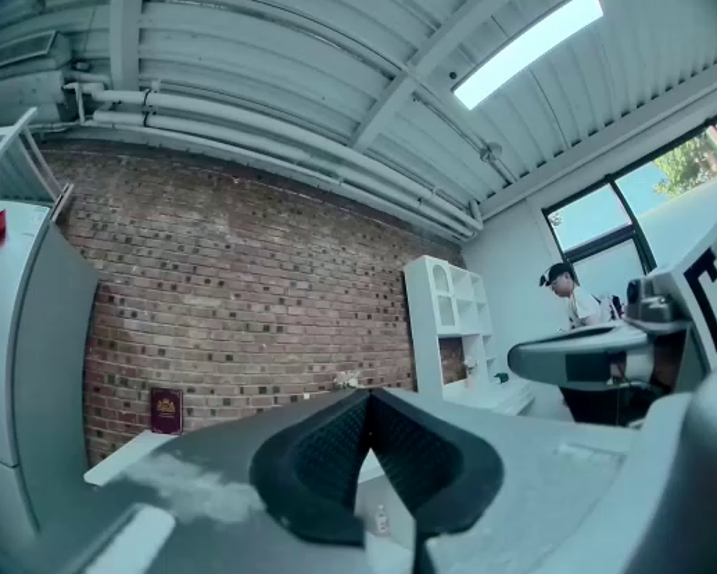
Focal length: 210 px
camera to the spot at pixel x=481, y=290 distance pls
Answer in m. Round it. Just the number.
2.0

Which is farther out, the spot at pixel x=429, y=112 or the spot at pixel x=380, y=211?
spot at pixel x=380, y=211

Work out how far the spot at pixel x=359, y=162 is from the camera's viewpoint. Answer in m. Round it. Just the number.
1.4

